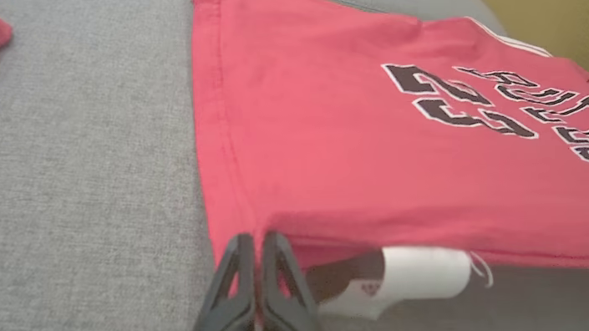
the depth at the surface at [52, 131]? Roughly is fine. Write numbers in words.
Seventeen centimetres
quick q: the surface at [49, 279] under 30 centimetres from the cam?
Yes
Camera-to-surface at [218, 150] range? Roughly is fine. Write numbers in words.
Eighteen centimetres
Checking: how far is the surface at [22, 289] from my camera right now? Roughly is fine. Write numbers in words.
Twelve centimetres
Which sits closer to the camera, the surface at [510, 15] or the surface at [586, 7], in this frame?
The surface at [586, 7]
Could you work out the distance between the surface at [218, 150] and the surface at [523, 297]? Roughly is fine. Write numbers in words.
Fifteen centimetres
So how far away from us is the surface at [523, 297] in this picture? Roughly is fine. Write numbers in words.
Nineteen centimetres
